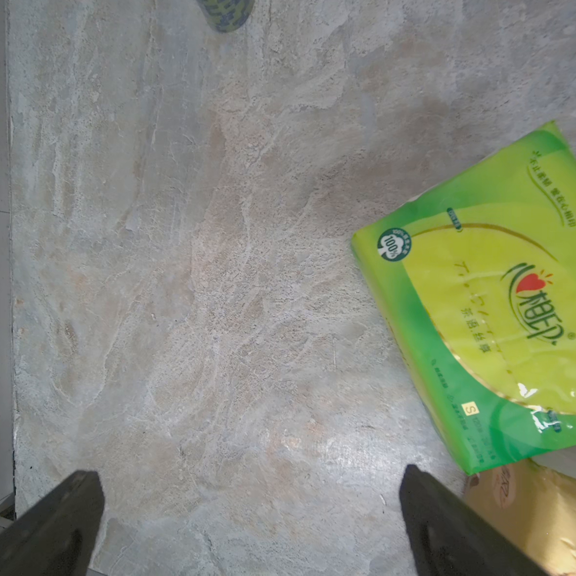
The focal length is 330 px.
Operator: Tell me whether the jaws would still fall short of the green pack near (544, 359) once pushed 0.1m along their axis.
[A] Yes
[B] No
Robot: [B] No
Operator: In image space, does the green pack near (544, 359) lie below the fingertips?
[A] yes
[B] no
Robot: [B] no
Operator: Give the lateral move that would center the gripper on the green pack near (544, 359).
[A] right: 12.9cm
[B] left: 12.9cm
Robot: [A] right: 12.9cm
